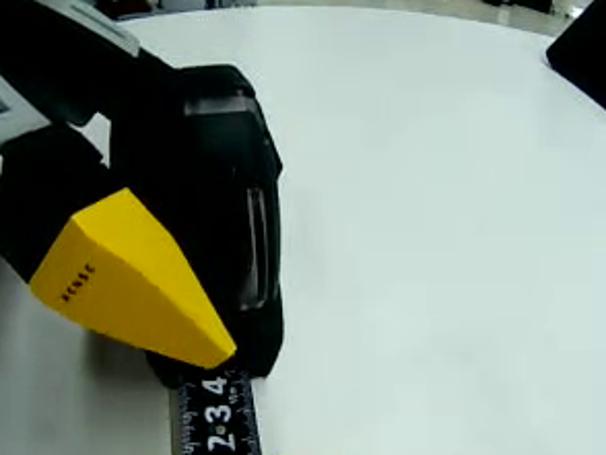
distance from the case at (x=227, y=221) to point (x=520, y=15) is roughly 4642 mm
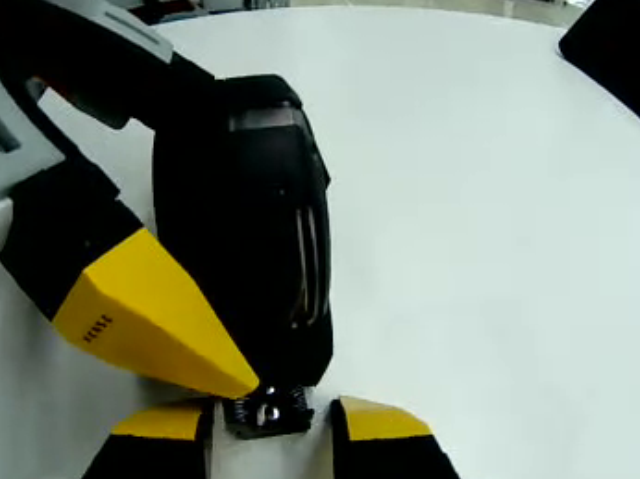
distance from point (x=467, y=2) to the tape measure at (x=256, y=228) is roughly 3826 mm
